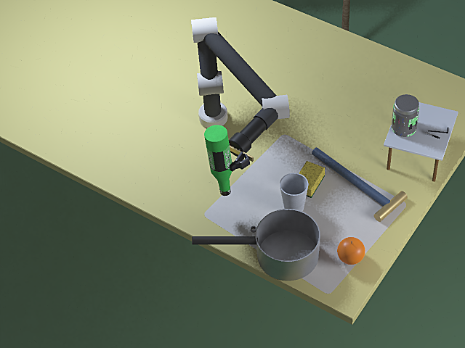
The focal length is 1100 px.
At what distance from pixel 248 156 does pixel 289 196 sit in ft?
0.527

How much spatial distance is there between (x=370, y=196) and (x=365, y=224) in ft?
0.292

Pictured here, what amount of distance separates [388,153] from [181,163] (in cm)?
59.2

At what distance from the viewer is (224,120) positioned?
10.638 ft

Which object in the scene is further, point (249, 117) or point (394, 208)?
point (249, 117)

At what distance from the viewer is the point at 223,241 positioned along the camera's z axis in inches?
112.77

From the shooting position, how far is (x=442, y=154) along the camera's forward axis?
299.1cm

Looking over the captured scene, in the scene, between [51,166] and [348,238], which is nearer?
[348,238]

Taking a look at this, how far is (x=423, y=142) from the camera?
3.020 meters

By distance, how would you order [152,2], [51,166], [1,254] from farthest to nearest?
[1,254] > [152,2] > [51,166]

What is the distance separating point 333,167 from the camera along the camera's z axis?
122.50 inches

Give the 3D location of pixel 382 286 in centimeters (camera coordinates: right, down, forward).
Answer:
(52.0, 39.1, 381.1)

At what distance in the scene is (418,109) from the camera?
2978mm

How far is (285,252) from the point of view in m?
2.957

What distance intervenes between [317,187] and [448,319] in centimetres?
92.1

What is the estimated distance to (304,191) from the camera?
9.894ft

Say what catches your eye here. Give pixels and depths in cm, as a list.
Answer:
- pot (280, 243): 297.6 cm
- cup (293, 191): 304.3 cm

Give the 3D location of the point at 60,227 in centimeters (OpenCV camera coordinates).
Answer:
(-63.0, 19.6, 403.2)
